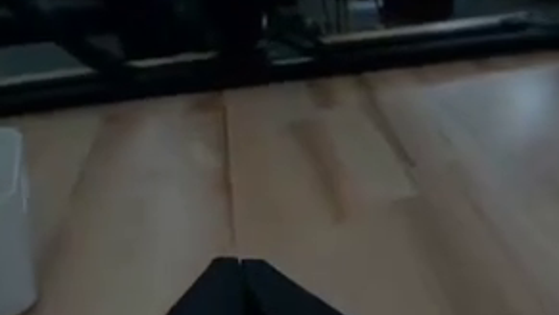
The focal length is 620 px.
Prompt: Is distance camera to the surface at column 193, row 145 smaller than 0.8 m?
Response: Yes

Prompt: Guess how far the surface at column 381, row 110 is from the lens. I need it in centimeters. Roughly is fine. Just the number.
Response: 64

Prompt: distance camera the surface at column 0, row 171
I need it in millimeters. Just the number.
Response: 457

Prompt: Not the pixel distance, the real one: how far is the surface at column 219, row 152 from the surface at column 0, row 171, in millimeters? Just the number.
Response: 198

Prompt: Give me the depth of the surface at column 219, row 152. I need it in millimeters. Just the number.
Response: 573

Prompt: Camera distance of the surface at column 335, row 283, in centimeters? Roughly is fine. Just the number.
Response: 38

